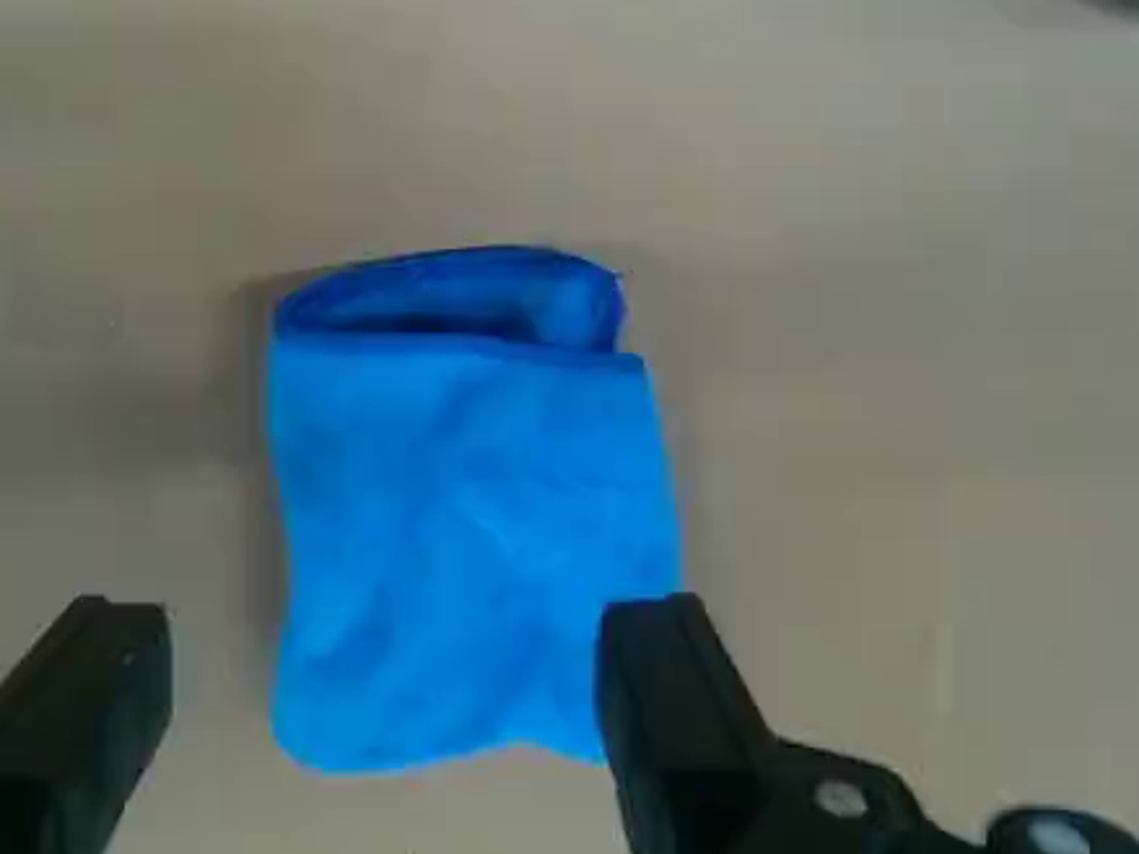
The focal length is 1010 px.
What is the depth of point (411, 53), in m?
0.27
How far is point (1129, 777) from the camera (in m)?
0.37
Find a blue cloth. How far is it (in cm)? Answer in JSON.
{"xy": [460, 421], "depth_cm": 26.2}
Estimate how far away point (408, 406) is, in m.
0.26
